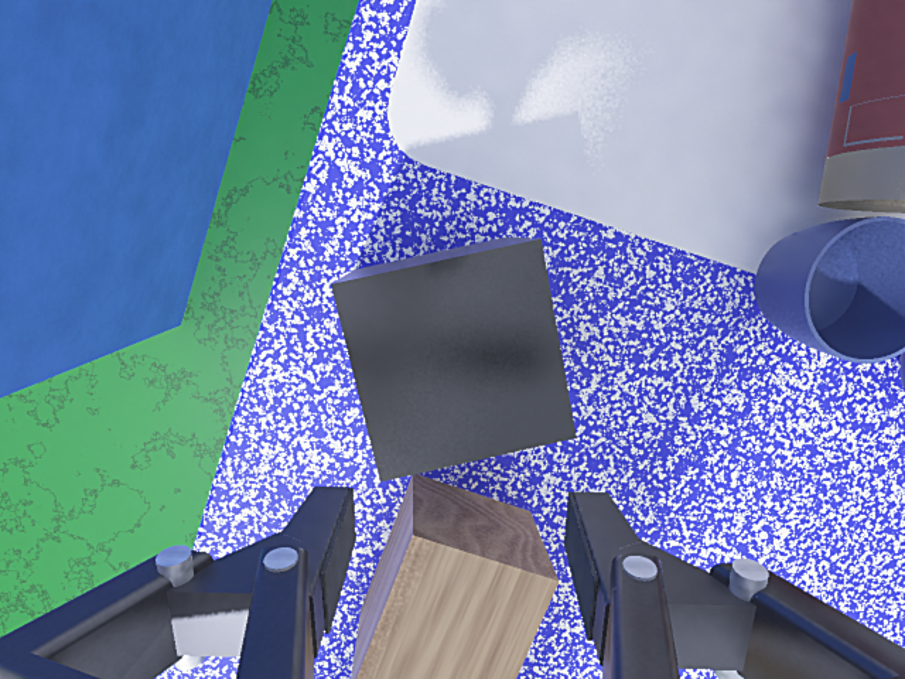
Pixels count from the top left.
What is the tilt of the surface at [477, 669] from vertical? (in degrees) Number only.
90

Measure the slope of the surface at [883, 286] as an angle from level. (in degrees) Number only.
81

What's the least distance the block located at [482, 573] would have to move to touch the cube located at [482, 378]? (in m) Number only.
0.024

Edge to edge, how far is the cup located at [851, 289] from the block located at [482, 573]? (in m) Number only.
0.115

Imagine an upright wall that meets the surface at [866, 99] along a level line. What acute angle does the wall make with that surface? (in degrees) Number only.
6

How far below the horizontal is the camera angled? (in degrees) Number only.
79

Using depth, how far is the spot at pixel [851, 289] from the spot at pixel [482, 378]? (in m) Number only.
0.159

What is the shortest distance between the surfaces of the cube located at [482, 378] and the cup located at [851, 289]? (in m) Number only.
0.085

